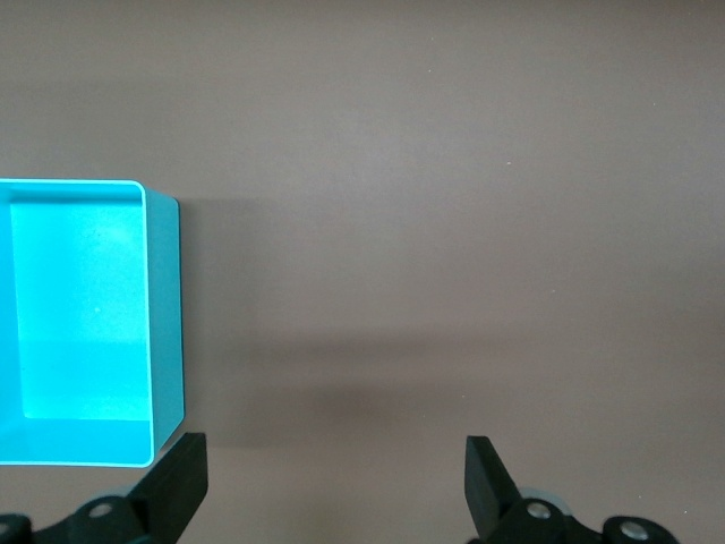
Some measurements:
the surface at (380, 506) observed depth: 23.9 inches
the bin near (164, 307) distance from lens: 20.6 inches
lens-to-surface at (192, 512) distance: 5.3 inches
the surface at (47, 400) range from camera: 23.5 inches
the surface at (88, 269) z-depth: 22.7 inches
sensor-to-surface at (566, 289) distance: 22.5 inches
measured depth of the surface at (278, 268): 22.6 inches
